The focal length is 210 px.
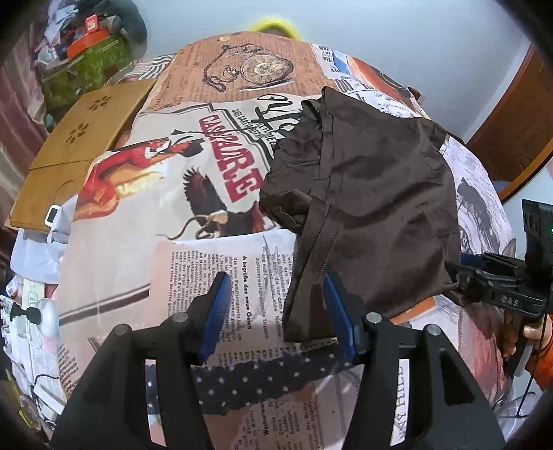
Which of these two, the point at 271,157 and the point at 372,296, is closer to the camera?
the point at 372,296

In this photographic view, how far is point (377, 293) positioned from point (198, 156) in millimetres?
224

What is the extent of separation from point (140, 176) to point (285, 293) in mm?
195

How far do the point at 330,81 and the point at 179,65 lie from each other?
1.287 feet

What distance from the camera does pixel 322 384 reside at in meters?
0.102

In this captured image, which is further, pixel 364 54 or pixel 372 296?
pixel 364 54

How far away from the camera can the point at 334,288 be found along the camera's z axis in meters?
0.097

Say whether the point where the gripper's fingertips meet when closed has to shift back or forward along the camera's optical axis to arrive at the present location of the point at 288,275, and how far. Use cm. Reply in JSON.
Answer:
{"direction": "forward", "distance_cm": 2.5}

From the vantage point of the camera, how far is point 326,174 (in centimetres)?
20.5

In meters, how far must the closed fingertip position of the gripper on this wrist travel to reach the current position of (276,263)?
0.032

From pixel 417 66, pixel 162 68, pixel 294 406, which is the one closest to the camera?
pixel 294 406

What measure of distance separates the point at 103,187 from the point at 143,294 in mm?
137

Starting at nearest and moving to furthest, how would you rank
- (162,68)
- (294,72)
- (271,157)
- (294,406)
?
(294,406), (271,157), (294,72), (162,68)

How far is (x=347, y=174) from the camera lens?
0.203m

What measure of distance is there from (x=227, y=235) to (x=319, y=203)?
8.3 cm

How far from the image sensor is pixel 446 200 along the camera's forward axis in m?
0.209

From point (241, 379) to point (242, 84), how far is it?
507 millimetres

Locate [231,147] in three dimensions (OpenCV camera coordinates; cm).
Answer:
(-5.2, -8.7, 23.0)

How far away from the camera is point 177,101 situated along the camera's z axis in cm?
34.6

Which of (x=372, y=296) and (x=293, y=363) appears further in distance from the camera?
(x=372, y=296)

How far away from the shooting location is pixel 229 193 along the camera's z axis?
19.7 centimetres

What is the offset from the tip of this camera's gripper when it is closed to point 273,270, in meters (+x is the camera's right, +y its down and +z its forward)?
(-0.002, 0.001, 0.029)

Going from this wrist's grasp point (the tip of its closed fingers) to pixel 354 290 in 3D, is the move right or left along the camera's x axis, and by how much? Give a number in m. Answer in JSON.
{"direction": "right", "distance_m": 0.056}

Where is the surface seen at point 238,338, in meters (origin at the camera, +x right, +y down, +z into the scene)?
(-0.026, 0.077, 0.127)

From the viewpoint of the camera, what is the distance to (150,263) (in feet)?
0.536

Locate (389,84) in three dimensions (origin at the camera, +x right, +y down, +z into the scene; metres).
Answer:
(0.358, -0.442, 0.500)

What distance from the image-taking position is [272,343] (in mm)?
123
